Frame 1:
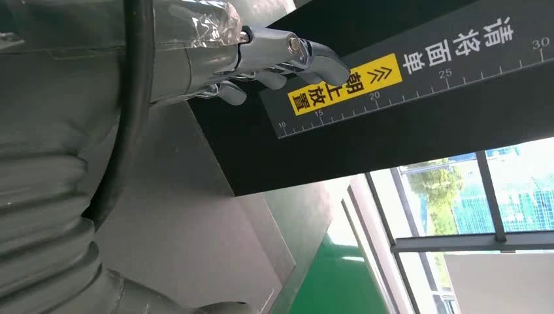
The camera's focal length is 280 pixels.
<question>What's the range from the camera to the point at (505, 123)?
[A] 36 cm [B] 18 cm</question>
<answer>B</answer>
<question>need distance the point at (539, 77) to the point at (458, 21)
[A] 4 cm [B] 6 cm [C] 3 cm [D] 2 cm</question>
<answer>B</answer>
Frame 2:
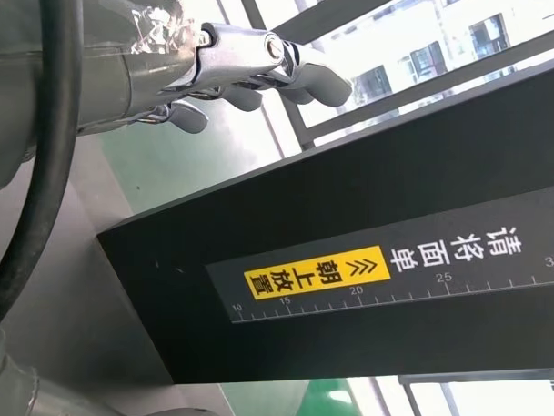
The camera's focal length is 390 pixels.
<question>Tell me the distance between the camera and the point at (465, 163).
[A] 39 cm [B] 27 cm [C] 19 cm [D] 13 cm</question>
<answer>C</answer>
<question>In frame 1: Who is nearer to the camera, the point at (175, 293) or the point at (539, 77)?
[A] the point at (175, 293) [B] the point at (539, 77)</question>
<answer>B</answer>
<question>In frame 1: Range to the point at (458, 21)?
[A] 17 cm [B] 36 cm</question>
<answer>A</answer>
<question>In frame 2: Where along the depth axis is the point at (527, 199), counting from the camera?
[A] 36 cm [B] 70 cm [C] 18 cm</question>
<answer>C</answer>
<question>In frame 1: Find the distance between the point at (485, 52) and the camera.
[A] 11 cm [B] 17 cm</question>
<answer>B</answer>
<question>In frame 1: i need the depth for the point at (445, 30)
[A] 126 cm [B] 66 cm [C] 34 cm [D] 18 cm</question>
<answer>D</answer>
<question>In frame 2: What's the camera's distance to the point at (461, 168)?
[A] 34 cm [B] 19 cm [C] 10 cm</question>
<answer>B</answer>
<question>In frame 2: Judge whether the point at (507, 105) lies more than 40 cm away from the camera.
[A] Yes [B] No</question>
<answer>B</answer>
